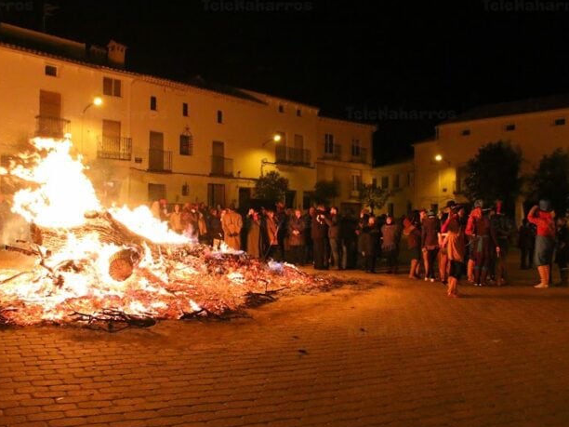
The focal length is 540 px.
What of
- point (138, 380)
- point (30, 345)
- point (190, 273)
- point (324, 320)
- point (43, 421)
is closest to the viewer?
point (43, 421)

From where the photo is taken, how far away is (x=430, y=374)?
5.89 meters

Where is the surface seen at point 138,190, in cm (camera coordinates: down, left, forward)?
(-135, 846, 3108)

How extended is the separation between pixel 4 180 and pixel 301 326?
70.5ft

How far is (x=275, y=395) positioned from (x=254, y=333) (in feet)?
7.97

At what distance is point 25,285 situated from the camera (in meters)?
8.88

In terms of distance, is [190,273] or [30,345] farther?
[190,273]

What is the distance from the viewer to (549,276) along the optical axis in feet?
42.3

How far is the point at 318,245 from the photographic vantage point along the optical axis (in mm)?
15274

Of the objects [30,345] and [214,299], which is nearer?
[30,345]

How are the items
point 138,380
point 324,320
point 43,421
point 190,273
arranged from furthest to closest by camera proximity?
point 190,273, point 324,320, point 138,380, point 43,421

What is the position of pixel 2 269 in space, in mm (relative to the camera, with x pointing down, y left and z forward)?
(1344, 6802, 12711)

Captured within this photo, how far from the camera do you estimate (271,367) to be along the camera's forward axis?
5.91 metres

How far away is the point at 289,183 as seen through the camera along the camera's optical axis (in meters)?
41.1

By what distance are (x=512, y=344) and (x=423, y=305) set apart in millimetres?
2700

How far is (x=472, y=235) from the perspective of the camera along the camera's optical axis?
1225 centimetres

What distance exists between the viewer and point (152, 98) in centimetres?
3175

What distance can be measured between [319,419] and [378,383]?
118cm

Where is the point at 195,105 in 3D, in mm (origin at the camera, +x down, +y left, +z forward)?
(-6865, 5666, 34332)

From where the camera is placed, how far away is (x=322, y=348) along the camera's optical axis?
6.80 metres

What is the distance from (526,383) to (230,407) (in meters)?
3.12

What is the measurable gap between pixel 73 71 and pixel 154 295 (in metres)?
22.9

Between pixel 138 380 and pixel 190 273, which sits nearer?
pixel 138 380
